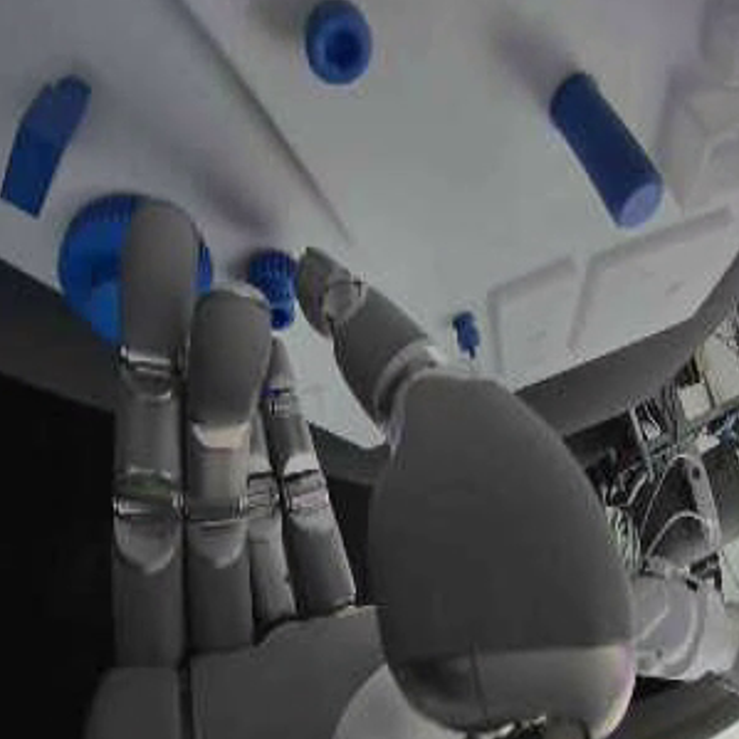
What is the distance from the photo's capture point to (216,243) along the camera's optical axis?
4.61 inches

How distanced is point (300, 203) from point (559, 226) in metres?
0.117

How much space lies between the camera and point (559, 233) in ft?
0.475

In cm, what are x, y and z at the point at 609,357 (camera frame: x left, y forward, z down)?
(-25.6, 30.6, -1.7)

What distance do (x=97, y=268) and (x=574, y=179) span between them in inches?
7.06

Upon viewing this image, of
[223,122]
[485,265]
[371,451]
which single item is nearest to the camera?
[223,122]

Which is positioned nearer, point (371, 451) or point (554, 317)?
point (554, 317)

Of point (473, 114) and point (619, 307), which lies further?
point (619, 307)

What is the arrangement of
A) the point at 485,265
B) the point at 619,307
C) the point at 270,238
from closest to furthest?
the point at 270,238 < the point at 485,265 < the point at 619,307

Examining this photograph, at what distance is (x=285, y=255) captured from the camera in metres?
0.125

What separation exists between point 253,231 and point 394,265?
61mm

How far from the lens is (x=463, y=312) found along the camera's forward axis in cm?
18.9

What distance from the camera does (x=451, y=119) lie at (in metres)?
0.090

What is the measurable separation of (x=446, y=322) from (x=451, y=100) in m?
0.119

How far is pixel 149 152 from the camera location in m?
0.082

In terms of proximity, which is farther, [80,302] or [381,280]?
[381,280]

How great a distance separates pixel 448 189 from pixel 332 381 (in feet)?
0.453

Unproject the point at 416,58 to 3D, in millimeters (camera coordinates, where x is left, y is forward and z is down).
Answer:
(-12, 73, -65)

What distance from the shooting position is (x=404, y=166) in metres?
0.103

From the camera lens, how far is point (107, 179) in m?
0.082

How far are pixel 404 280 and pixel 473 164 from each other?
6.0cm

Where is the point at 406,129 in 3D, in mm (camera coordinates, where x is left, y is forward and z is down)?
(-11, 92, -58)

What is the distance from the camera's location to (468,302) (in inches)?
7.17
